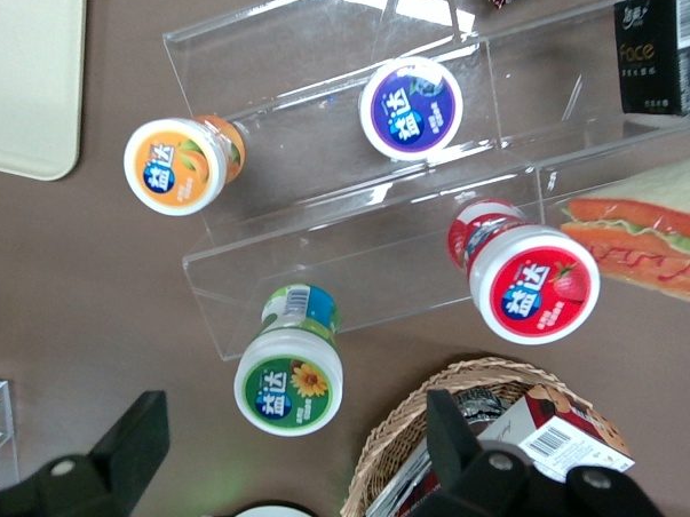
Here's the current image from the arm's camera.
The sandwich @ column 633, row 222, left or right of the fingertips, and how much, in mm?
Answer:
Right by 168 mm.
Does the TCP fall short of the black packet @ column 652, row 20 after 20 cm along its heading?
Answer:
No.
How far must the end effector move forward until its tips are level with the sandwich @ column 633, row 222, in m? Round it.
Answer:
0.08 m.
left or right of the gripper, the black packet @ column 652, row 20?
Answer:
Right.
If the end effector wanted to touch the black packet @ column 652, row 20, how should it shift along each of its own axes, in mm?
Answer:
Right by 199 mm, up by 170 mm, forward by 126 mm.
